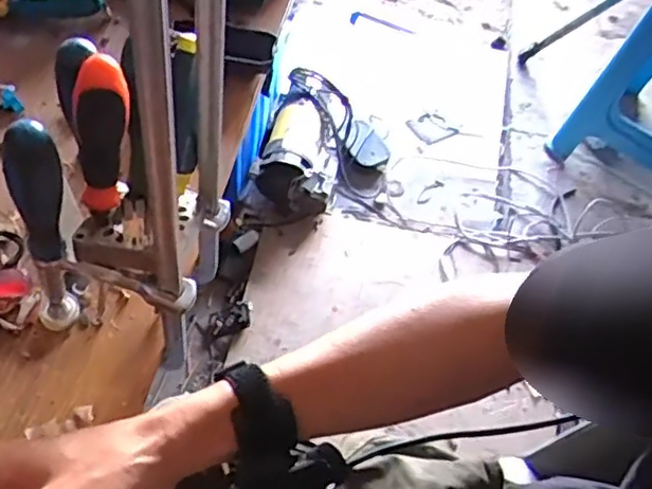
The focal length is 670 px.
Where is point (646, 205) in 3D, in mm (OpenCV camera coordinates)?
(691, -85, 1541)

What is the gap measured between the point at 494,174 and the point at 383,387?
1309 millimetres

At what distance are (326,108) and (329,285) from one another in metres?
0.452

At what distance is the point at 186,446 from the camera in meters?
0.363

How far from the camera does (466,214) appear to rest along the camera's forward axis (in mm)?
1537

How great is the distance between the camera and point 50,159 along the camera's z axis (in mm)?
367

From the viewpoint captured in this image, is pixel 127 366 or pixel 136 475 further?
pixel 127 366

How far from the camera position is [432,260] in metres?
1.467

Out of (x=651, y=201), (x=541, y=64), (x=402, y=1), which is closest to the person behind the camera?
(x=651, y=201)

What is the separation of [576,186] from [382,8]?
83.6 centimetres

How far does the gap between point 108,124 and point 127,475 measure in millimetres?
204

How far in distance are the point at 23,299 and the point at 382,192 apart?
3.788ft

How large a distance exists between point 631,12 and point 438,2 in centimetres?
51.6

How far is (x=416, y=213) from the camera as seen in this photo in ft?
5.112

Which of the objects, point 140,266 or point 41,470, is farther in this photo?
point 140,266

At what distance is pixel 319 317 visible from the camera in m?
1.326

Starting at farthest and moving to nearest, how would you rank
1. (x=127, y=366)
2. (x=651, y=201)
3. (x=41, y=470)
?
(x=651, y=201) > (x=127, y=366) > (x=41, y=470)

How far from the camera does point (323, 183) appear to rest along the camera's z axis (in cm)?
144.1

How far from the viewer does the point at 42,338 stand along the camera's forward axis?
1.577 ft

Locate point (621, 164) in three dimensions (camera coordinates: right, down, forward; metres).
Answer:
(0.647, -0.177, 1.552)

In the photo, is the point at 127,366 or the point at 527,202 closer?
the point at 127,366

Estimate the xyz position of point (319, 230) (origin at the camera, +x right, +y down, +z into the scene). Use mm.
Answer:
(-17, -31, 1469)

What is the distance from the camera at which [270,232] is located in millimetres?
1448
